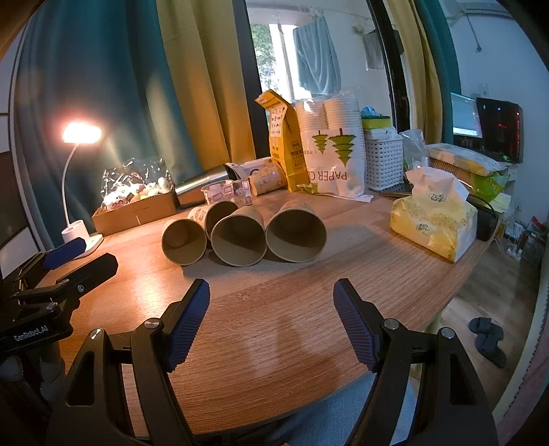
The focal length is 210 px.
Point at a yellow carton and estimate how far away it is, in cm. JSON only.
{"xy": [284, 138], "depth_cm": 46.5}
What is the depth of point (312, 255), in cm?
26.3
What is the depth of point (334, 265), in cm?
24.7
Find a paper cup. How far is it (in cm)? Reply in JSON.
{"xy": [296, 236], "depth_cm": 29.9}
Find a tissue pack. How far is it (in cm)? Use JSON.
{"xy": [441, 223], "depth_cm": 20.3}
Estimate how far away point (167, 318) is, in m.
0.079
